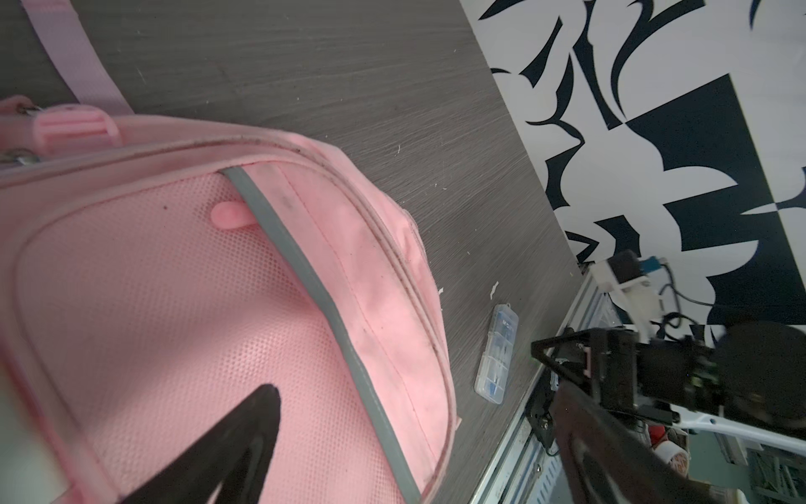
Operator: On a centred gripper, which side is a bumper pad against the bag @ column 211, row 265 least needed, left or right?
Robot: right
Operator: For 'the gripper does not have the grey reflective strip @ column 267, row 217 on its ___ side' to be inaccurate in the camera view, which word goes in the blank, left or right?
Robot: left
